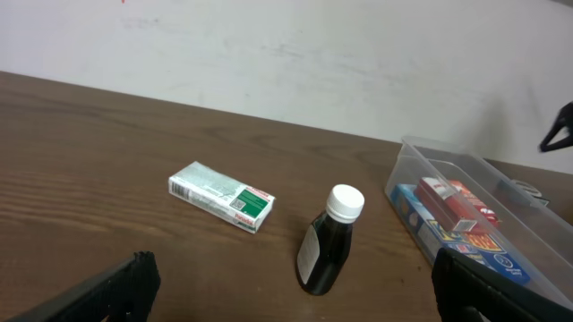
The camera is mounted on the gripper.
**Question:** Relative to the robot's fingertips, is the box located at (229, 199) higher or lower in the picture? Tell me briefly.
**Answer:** In the picture, the box located at (229, 199) appears higher than the robot's fingertips.

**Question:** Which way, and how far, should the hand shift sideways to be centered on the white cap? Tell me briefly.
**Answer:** 0.048 m right, more or less.

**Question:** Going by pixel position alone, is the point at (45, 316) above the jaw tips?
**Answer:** No.

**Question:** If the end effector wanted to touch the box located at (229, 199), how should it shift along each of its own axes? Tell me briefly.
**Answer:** Go 0.067 m left, 0.115 m down and 0.210 m forward.

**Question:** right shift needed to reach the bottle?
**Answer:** yes

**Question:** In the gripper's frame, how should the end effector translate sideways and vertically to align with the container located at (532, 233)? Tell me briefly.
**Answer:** Move the gripper 0.301 m right and 0.163 m down.

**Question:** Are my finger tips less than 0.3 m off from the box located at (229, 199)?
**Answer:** yes

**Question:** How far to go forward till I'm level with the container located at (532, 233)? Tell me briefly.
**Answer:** 0.209 m forward.

